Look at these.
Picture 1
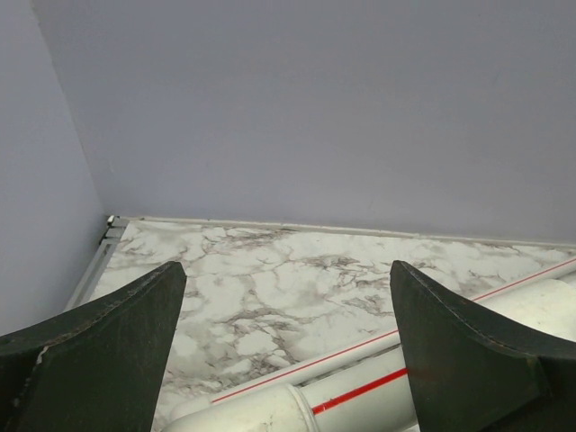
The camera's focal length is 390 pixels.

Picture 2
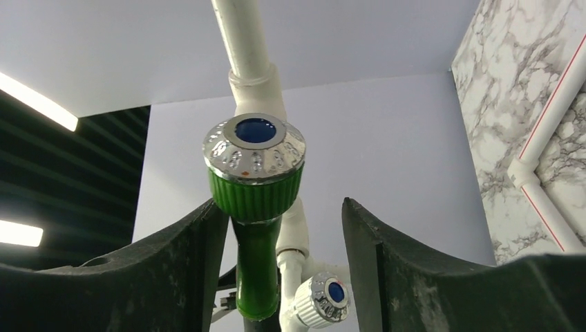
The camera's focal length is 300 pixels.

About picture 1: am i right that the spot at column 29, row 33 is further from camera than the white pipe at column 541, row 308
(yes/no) Yes.
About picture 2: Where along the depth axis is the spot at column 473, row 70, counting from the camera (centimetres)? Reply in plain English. I'd say 67.7 cm.
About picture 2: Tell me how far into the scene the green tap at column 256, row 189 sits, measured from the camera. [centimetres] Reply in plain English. Depth: 10.1 cm.
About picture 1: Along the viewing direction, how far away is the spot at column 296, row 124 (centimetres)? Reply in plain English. Its depth is about 63.2 cm.
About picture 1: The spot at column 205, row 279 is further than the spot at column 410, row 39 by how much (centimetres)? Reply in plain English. About 11.4 cm further away.
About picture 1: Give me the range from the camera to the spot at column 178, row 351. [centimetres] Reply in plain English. Its depth is about 54.8 cm.
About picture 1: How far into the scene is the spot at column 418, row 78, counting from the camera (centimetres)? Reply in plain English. It's 57.2 cm away.
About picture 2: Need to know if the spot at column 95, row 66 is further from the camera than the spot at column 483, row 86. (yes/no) Yes.
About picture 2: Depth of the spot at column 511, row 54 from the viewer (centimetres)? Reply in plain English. I'd estimate 53.3 cm.
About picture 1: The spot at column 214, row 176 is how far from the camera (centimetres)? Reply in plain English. The spot at column 214, row 176 sits about 71.0 cm away.
